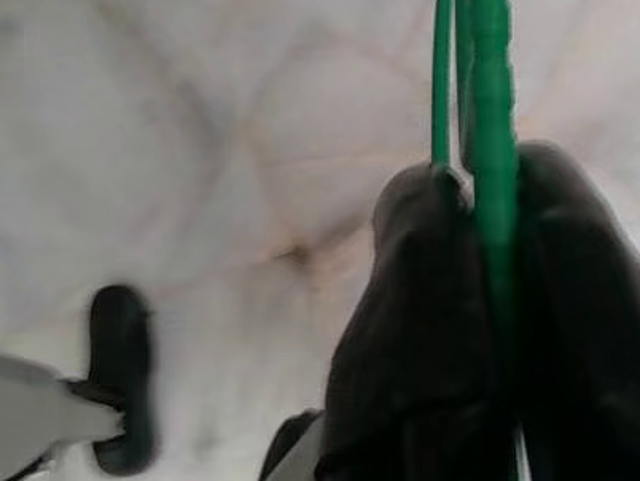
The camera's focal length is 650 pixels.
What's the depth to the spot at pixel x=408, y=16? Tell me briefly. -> I'd estimate 642 mm.
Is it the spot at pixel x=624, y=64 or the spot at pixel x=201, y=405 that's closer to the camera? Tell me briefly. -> Looks like the spot at pixel x=624, y=64.
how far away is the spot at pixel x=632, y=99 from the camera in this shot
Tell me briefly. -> 596 mm or so.
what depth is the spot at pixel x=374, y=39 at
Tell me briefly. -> The camera is 649 mm from the spot at pixel x=374, y=39.
